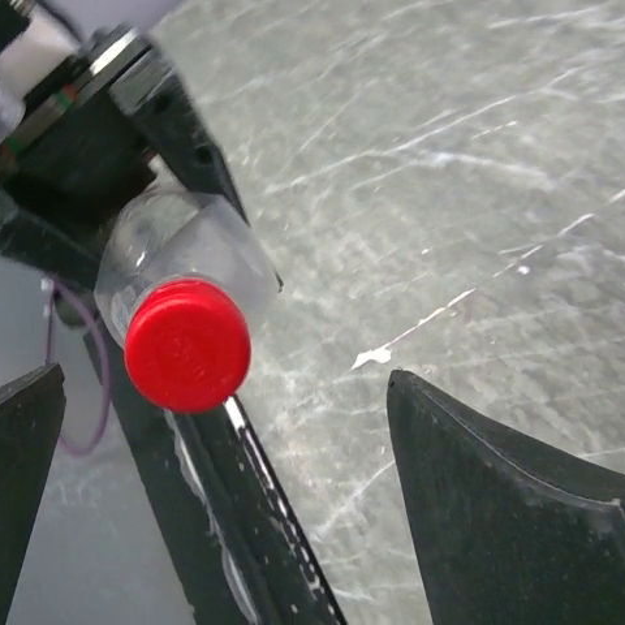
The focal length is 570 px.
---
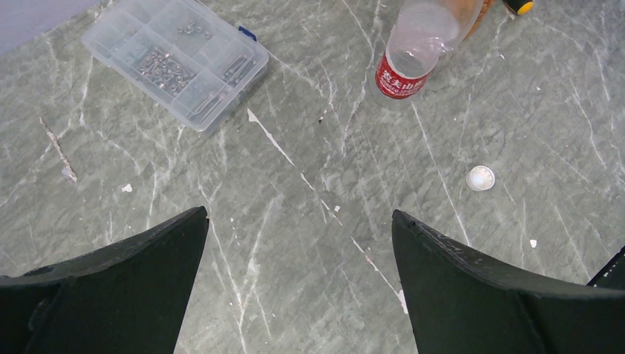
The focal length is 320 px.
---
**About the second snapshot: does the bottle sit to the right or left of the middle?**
Right.

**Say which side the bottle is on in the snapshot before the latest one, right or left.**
Left.

